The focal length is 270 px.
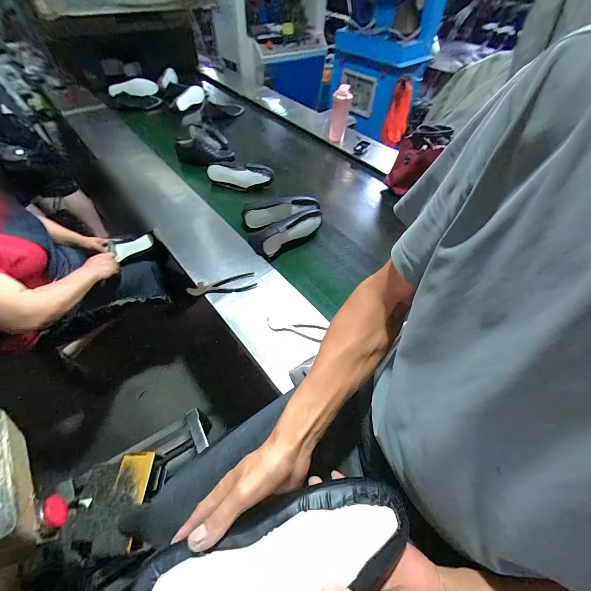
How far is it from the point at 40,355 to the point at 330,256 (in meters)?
1.185

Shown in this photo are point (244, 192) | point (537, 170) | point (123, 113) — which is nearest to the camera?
point (537, 170)

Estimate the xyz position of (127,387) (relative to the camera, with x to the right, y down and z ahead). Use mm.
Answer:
(-769, 421, 1226)

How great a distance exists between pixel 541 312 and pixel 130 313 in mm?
1207

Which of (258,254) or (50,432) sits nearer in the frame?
(258,254)

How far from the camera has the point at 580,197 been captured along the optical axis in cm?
16.8

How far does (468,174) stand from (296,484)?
373 millimetres

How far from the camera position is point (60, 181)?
1.547 meters

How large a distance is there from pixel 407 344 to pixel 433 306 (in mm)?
62

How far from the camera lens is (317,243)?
968mm

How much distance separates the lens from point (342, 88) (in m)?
1.305

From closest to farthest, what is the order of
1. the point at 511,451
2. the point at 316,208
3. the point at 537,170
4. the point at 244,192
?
the point at 537,170
the point at 511,451
the point at 316,208
the point at 244,192

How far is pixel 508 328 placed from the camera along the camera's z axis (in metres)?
0.210

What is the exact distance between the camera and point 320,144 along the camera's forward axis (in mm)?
1329

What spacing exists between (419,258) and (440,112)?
1777 mm

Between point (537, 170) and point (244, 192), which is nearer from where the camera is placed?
point (537, 170)

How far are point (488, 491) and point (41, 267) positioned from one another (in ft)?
3.714

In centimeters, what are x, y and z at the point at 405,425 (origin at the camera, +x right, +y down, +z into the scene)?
(13.2, 15.7, 32.2)

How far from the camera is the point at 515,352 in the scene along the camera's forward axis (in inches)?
8.06

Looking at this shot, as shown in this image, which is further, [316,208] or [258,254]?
[316,208]

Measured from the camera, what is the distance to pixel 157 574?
265 mm

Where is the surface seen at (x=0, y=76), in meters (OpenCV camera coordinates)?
(-1.679, -1.248, 1.529)

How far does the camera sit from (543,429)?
0.643 ft
